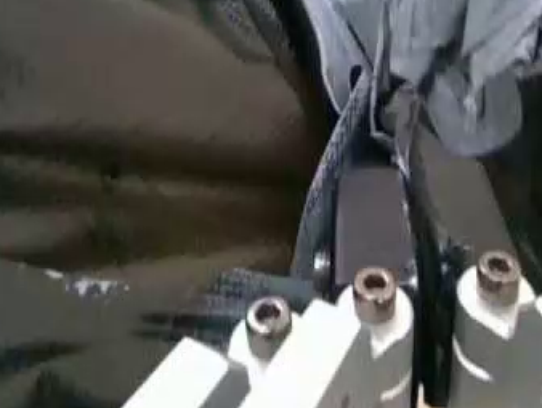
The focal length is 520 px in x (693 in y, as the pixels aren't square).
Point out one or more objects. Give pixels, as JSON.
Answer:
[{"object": "bag", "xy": [125, 77]}]

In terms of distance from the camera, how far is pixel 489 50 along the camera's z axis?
254 mm

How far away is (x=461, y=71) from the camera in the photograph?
0.997ft

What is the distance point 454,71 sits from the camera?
1.011 ft

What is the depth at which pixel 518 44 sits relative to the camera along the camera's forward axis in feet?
0.77

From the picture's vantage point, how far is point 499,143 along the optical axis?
1.006 feet

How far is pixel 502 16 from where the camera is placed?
9.97 inches

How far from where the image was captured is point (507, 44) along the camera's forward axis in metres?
0.24
